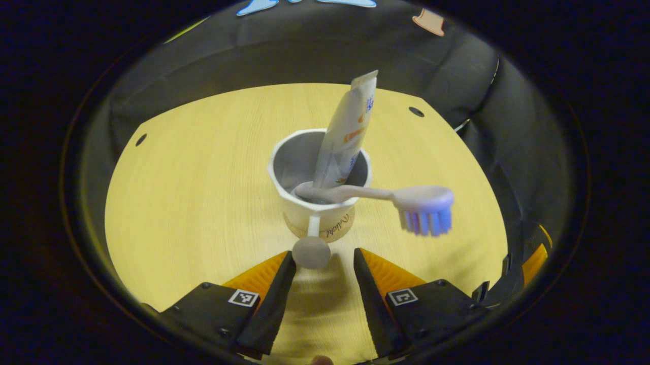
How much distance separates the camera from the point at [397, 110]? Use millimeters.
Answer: About 354 millimeters.
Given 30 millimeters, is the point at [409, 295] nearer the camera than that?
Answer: no
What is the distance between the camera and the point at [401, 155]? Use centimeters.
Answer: Approximately 30.0 centimeters.
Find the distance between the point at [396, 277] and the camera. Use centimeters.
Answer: 8.9 centimeters.
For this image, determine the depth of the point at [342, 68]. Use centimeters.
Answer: Maybe 31.9 centimeters.
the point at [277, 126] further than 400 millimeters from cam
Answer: no
